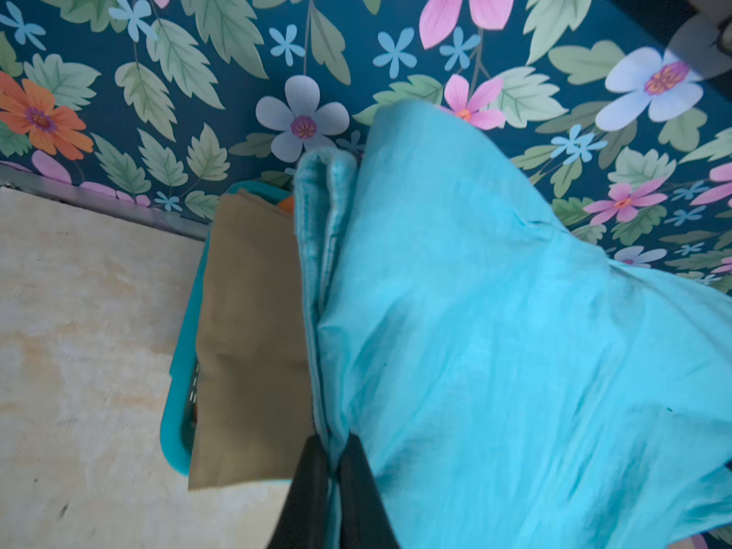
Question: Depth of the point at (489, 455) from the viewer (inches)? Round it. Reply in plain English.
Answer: The camera is separated from the point at (489, 455) by 6 in.

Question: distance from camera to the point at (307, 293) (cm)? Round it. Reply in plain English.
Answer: The point at (307, 293) appears at a camera distance of 10 cm.

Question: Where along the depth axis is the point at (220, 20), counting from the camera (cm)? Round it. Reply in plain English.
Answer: Measured from the camera, the point at (220, 20) is 22 cm away.

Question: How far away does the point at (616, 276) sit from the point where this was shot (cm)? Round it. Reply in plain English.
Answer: The distance between the lens and the point at (616, 276) is 22 cm.

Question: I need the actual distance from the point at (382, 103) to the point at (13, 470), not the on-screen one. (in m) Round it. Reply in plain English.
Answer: The real-world distance between the point at (382, 103) and the point at (13, 470) is approximately 0.43 m.

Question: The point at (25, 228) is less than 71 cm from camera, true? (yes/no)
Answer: yes

